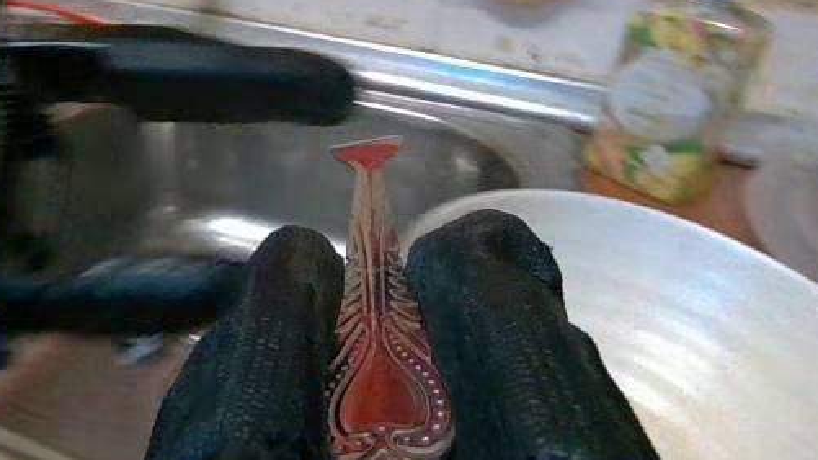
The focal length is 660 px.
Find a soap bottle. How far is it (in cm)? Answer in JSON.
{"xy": [691, 49], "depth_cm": 39.5}
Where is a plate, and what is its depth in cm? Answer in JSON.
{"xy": [720, 343], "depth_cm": 23.2}
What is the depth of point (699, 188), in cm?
43.1
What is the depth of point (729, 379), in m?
0.225
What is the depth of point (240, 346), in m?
0.067
